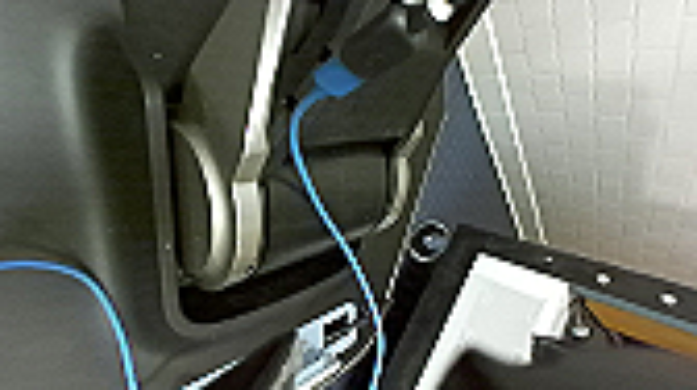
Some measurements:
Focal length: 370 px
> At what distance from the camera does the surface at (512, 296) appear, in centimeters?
95.2cm
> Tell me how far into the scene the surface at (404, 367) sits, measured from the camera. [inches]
39.7in
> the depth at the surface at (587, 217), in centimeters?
160.0cm
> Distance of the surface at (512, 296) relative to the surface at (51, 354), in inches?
37.7in
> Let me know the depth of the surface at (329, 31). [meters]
0.177m
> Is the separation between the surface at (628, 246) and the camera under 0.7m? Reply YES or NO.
NO
